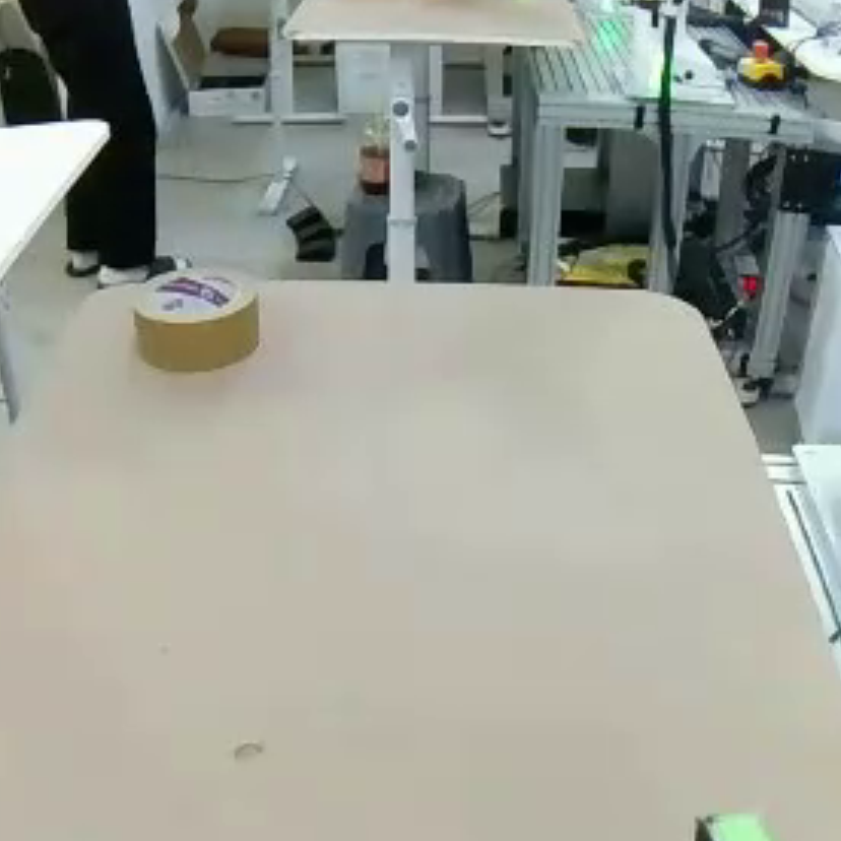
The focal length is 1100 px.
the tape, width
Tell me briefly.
104 mm
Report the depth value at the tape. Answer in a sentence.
The camera is 911 mm from the tape.
